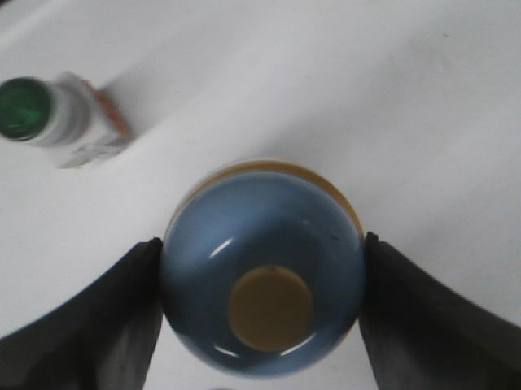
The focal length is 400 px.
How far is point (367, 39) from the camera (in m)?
0.239
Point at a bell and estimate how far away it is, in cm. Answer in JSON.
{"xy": [263, 268], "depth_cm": 9.1}
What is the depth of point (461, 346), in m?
0.069
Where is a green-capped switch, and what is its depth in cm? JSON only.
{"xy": [49, 122], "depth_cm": 16.0}
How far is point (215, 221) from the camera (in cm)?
9.8
